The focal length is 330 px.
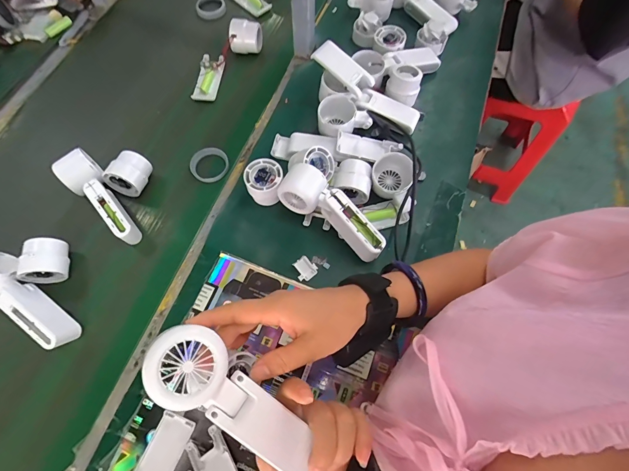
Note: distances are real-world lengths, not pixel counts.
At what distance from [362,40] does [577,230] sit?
530mm

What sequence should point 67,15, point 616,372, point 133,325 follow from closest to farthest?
point 616,372 < point 133,325 < point 67,15

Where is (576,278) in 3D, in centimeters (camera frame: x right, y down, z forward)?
(18.7, 3.1, 23.6)

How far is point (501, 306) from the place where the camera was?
10.43 inches

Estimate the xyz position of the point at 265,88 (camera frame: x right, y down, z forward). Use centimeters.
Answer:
(-8.6, -26.0, 58.2)

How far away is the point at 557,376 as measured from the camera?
20.5cm

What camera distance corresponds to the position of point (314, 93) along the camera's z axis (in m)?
0.541

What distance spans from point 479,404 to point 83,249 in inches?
20.66

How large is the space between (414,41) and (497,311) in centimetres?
54.3

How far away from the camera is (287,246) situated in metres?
0.476

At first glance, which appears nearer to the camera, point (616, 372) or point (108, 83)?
point (616, 372)

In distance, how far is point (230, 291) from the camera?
0.449 metres

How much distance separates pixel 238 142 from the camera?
597 millimetres

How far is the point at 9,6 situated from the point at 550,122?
1326 millimetres

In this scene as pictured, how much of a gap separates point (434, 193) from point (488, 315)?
0.889 ft

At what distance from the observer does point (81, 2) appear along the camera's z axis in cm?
66.2

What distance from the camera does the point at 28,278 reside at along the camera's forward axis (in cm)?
43.7

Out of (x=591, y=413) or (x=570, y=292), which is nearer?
(x=591, y=413)

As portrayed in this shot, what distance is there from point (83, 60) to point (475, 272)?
0.740 metres

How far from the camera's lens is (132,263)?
0.484 meters

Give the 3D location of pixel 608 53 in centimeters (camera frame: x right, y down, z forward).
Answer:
(59.6, -37.0, 66.8)

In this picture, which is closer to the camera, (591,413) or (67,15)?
(591,413)

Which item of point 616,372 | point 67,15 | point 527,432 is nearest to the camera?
point 616,372
